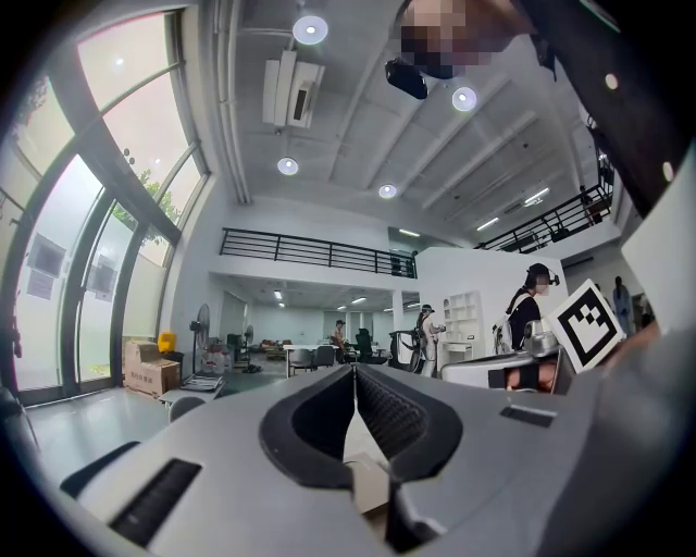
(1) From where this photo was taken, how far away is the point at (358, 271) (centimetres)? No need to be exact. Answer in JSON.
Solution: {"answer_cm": 418}
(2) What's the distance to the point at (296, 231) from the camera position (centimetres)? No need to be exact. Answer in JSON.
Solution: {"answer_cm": 406}
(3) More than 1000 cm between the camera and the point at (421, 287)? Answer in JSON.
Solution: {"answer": false}
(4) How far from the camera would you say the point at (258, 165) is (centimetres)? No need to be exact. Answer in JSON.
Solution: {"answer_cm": 357}
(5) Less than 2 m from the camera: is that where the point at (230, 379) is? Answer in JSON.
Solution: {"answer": false}
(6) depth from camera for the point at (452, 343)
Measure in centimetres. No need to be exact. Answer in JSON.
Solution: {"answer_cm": 307}
